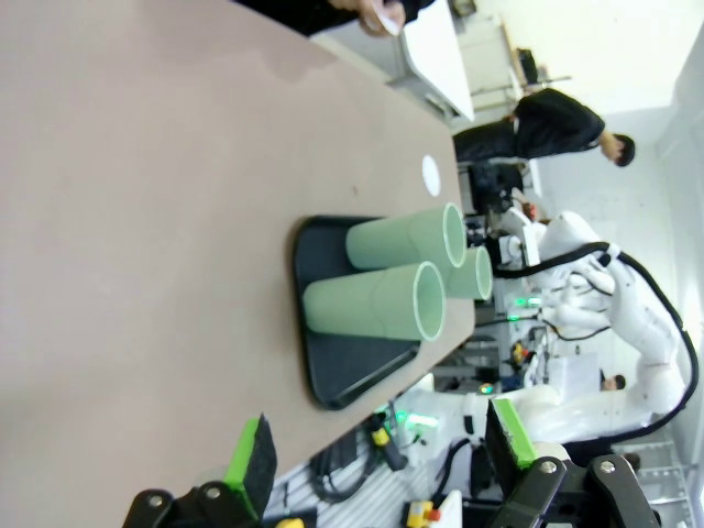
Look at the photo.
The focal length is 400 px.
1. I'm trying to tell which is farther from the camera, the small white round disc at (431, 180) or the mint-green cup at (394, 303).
small white round disc
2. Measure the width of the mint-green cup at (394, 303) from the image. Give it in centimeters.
7.2
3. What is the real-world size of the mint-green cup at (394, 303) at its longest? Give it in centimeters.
18.2
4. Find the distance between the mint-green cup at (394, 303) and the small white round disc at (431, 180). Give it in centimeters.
63.4
